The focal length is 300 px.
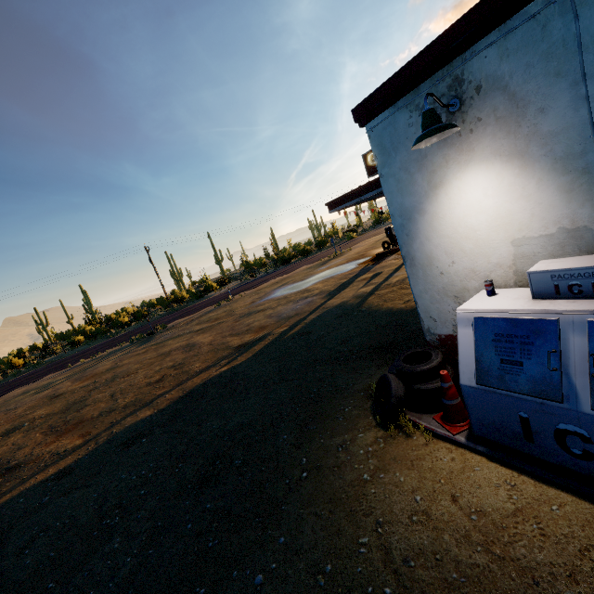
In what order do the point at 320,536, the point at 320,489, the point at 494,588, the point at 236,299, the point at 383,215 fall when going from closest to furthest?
1. the point at 494,588
2. the point at 320,536
3. the point at 320,489
4. the point at 236,299
5. the point at 383,215

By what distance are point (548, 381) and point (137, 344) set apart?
2185cm

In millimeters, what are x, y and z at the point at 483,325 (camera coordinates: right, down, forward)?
(1937, 295, 3092)

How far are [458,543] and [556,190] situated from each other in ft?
10.9

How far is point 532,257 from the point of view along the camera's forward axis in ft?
10.3

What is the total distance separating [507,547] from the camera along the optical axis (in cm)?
248

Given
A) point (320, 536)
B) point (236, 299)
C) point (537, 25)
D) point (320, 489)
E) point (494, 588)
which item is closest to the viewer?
point (494, 588)

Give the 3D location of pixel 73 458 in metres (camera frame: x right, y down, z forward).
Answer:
(-5.61, 4.05, 7.46)

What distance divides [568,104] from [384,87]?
75.0 inches

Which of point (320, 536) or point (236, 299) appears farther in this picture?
point (236, 299)

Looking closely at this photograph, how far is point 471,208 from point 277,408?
4.85m

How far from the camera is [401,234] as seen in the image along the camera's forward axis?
4.33 metres

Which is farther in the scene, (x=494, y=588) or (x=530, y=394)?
(x=530, y=394)

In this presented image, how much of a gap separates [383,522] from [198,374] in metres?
8.26

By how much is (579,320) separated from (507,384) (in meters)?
0.85

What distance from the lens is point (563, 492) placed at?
2668mm

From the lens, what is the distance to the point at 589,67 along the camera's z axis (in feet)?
7.69

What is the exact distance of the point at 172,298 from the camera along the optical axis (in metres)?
37.1

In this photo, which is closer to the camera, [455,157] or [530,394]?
[530,394]

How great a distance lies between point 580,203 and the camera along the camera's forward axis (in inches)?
105

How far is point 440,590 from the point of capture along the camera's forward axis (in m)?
2.38

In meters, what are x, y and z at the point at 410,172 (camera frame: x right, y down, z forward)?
(1.48, -1.62, 3.86)

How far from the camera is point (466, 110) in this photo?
3117mm
